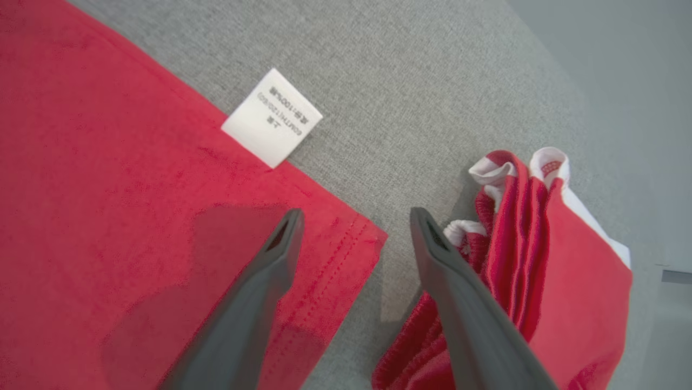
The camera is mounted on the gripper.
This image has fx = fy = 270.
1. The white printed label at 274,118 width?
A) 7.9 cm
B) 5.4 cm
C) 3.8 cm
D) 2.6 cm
D
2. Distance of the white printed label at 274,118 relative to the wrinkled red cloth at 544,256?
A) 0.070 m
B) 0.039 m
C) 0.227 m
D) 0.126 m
D
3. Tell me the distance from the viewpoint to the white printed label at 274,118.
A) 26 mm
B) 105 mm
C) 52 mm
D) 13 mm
B
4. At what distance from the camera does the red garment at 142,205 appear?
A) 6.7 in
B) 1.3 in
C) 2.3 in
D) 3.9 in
D
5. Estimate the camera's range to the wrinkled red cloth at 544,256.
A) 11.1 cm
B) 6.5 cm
A
